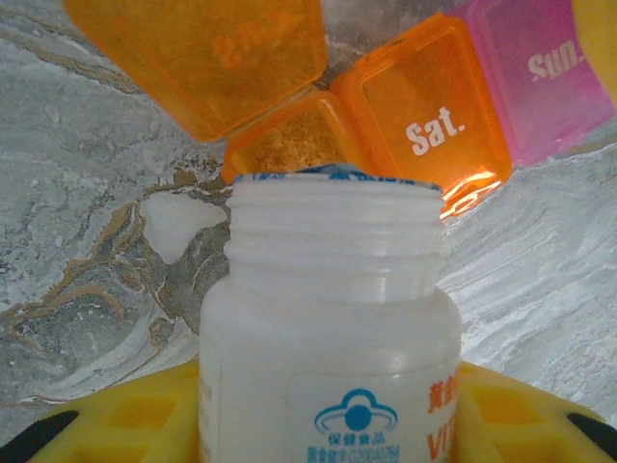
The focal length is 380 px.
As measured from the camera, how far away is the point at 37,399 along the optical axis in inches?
4.32

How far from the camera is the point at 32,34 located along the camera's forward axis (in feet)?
0.268

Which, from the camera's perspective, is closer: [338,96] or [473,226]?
[338,96]

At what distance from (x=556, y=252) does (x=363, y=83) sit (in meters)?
0.094

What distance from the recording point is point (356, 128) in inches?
3.11

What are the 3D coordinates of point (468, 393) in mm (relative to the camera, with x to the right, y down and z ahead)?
(29, 30, 69)

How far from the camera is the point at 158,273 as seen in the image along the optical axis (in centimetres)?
10.4

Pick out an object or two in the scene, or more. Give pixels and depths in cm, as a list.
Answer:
- small white plastic bottle [328,318]: 5.3 cm

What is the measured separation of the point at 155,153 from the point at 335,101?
0.155 ft

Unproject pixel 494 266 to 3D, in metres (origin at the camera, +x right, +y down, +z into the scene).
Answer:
(0.059, 0.011, 0.123)

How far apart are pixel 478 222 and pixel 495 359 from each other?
55 mm

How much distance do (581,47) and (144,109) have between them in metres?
0.099

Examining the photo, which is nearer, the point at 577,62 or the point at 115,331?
the point at 577,62

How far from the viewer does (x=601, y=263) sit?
130 mm

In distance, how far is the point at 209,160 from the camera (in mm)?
97

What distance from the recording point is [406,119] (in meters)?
0.079

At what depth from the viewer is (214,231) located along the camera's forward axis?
0.337 feet
